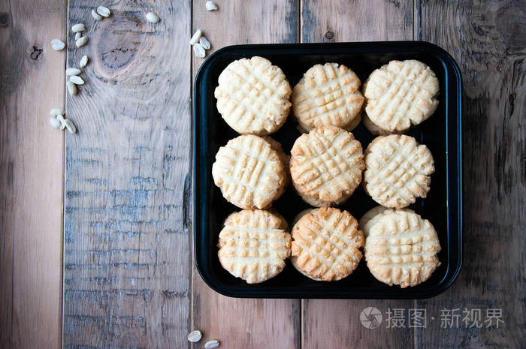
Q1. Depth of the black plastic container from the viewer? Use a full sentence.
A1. The distance from the camera to the black plastic container comes out to 44.8 cm.

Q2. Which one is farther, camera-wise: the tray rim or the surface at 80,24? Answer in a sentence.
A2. For the tray rim versus the surface at 80,24, the deeper object is the surface at 80,24.

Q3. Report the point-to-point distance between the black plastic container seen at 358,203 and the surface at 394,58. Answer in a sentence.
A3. The actual distance between the black plastic container seen at 358,203 and the surface at 394,58 is close to 11.5 cm.

